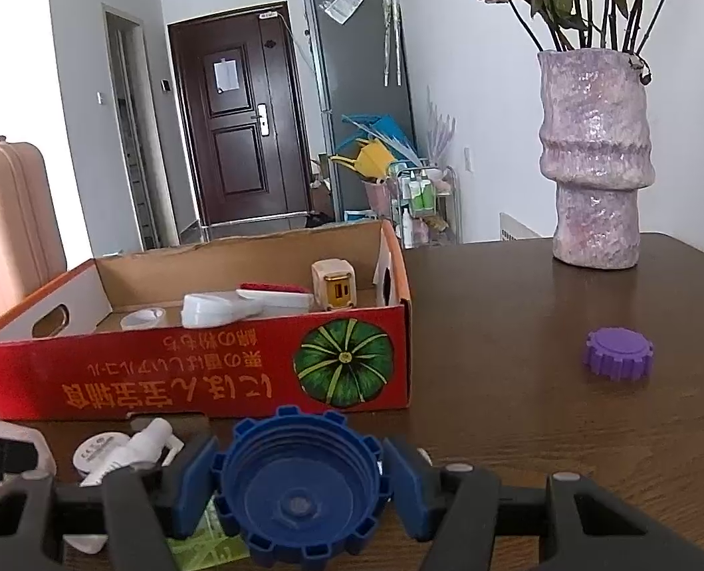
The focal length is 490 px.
[request] What's the camera's distance to the blue notched cap at (x=300, y=500)? Use metres.
[reply] approximately 0.124 m
[request] Does the beige block at (x=334, y=284) lie beyond 0.23 m of the camera? Return a boolean.
[reply] true
[request] Can you estimate how far the red cardboard box at (x=194, y=374) is from the purple cap at (x=617, y=355)? Use metres.
[reply] approximately 0.280 m
[request] How far away does the purple cap at (x=617, y=355) sit from the point where this was shot? Use metres.
[reply] approximately 0.301 m
[request] Which of the red cardboard box at (x=194, y=374) and the surface at (x=208, y=60) is at the greater distance from the camera?
[reply] the surface at (x=208, y=60)
